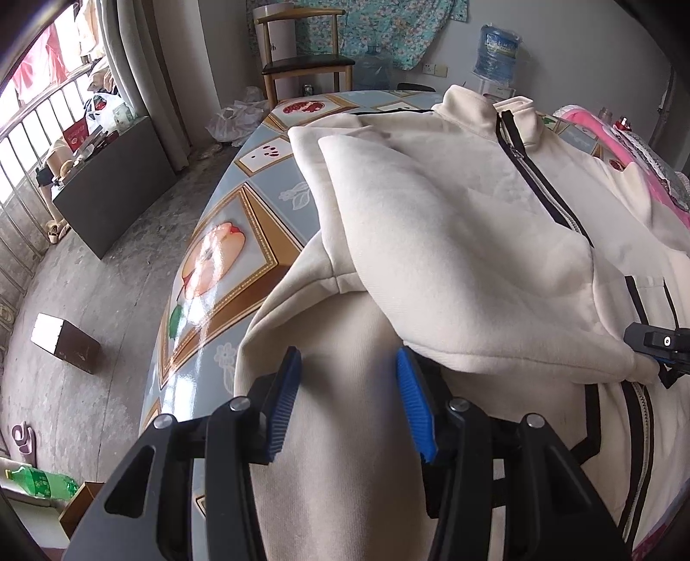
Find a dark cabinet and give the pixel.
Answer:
(117, 186)

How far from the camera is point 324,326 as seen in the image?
0.430 ft

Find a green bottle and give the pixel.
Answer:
(39, 481)

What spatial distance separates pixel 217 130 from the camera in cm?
111.5

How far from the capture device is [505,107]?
260 mm

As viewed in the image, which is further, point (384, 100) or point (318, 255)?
point (384, 100)

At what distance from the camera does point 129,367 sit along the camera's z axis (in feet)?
1.925

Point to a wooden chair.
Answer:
[302, 52]

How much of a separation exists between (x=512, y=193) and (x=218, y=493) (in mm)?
272

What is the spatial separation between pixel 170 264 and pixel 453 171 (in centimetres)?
91.2

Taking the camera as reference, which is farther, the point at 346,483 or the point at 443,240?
the point at 443,240

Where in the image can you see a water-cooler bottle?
(498, 52)

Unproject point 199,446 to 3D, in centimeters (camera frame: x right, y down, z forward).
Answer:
(-4.6, 4.9, 6.3)

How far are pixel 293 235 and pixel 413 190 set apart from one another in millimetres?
86

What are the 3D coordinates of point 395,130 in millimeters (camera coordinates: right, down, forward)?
(57, -182, 259)

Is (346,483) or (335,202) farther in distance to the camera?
(335,202)

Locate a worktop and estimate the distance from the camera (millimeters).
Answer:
[242, 242], 178 millimeters

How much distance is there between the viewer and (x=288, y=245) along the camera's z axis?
0.173m

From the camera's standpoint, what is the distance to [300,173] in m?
0.220

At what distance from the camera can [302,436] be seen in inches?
4.06

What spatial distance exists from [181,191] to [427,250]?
4.182ft

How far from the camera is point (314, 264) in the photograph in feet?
0.458
